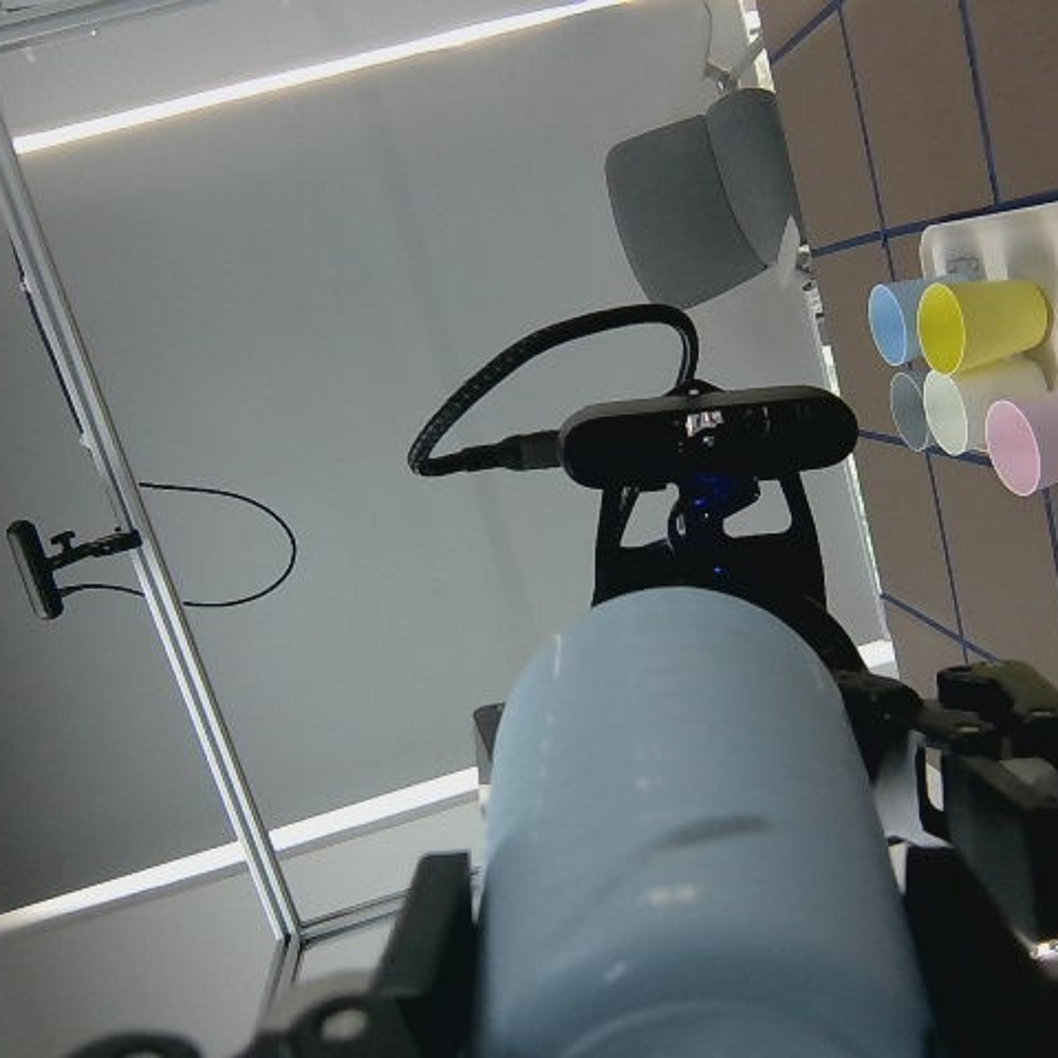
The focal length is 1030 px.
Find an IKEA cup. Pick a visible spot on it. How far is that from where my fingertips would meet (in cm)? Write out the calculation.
Where the fingertips would meet: pixel (688, 898), depth ≈ 16.0 cm
IKEA cup: pixel (973, 325), depth ≈ 82.8 cm
Ahead = object depth - fingertip depth = 82.8 - 16.0 = 66.8 cm
Right of the fingertips ≈ 27.9 cm
Down from the fingertips ≈ -22.2 cm
Distance = √(ahead² + right² + down²) = √(66.8² + 27.9² + (-22.2)²) = 75.7 cm
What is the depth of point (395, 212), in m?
2.299
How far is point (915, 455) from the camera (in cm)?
119.0
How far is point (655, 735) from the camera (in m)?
0.139
